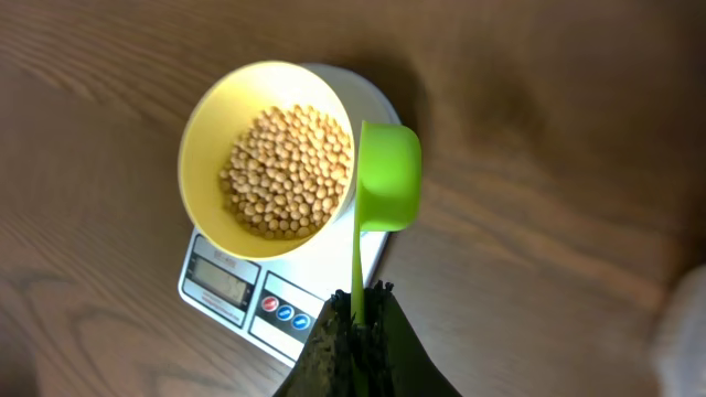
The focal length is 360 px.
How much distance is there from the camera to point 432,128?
26.7 centimetres

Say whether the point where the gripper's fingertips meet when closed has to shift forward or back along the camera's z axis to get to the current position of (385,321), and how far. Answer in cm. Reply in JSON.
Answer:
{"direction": "back", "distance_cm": 2.0}

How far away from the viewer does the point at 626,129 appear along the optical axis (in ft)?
0.753

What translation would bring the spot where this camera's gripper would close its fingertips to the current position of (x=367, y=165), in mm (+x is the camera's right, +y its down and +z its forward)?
(6, -45, 28)

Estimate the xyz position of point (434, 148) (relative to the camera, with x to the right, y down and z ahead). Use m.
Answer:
(0.063, -0.036, 0.266)

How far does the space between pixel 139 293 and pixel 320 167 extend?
0.232 meters

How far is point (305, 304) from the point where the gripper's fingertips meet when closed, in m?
0.177

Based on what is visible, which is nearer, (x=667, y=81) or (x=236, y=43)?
(x=667, y=81)

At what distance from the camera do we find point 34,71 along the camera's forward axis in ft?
1.360

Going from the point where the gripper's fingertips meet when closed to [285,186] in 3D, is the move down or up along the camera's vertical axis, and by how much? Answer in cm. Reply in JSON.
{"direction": "up", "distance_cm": 4.1}

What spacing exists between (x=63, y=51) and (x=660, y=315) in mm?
595

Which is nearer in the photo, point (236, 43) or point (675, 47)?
point (675, 47)

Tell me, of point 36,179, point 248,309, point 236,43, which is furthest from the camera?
point 36,179

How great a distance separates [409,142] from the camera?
13.0cm

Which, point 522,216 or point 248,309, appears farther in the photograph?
point 248,309

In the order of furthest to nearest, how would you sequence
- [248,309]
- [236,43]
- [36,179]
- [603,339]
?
[36,179], [236,43], [248,309], [603,339]

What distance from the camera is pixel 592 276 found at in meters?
0.228

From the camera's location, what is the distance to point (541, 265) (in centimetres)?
23.7

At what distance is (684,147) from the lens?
219 mm

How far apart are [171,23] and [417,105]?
26.7cm

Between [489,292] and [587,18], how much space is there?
20.0 centimetres

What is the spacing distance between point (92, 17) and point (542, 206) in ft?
1.603

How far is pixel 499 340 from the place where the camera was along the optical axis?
24.1 centimetres

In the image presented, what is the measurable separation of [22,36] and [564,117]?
23.03 inches

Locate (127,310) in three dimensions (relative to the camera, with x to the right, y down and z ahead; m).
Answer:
(-0.212, 0.109, 0.339)

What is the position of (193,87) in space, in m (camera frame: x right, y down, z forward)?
(-0.149, -0.104, 0.340)

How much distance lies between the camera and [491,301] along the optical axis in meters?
0.244
